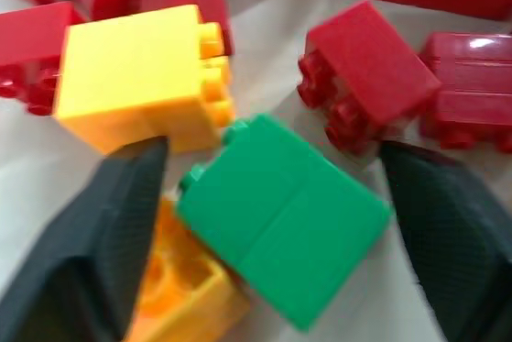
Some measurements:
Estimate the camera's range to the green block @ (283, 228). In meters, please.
That's 0.081 m.
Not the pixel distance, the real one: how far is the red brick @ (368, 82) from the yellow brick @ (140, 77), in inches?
Straight line: 2.3 in.
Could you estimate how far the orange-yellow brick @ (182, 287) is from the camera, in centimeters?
8.4 cm from the camera.
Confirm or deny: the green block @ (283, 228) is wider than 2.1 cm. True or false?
True
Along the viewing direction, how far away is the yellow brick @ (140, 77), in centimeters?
9.1 cm.
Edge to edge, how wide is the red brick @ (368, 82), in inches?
Approximately 1.3 in.
